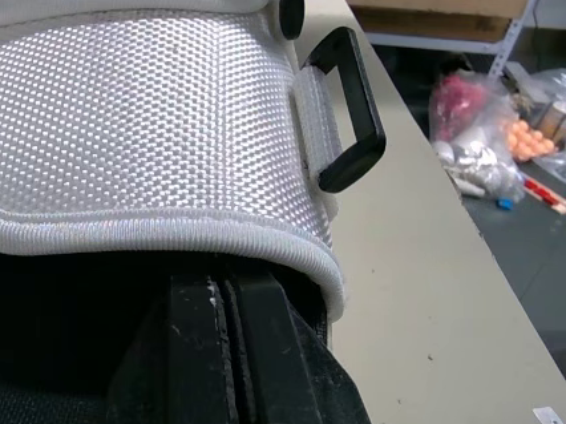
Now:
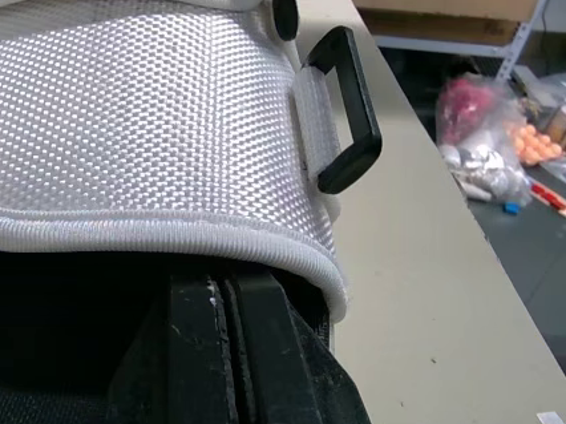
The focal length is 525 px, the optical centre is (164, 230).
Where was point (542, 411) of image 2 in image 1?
[538, 407]
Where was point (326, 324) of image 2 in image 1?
[324, 323]
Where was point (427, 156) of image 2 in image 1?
[421, 154]
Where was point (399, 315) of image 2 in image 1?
[396, 313]
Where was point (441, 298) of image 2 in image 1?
[437, 295]
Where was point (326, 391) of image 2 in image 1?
on the gripper
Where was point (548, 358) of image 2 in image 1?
[543, 353]
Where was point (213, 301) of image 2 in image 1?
on the gripper
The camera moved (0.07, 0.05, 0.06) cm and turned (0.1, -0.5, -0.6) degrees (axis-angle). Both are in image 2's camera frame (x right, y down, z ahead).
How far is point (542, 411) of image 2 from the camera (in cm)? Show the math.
Match in image 1: (538, 407)
Lens distortion: too large to triangulate
Estimated depth ≈ 11.6 cm
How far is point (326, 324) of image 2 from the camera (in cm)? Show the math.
Match in image 1: (324, 323)
Lens distortion: small
With the camera's turn undone = (324, 323) rotated by (-0.1, 0.5, 0.6) degrees = (328, 326)
Parallax in x = 328 − 326 = 2 px, too small to triangulate
Estimated depth ≈ 9.5 cm
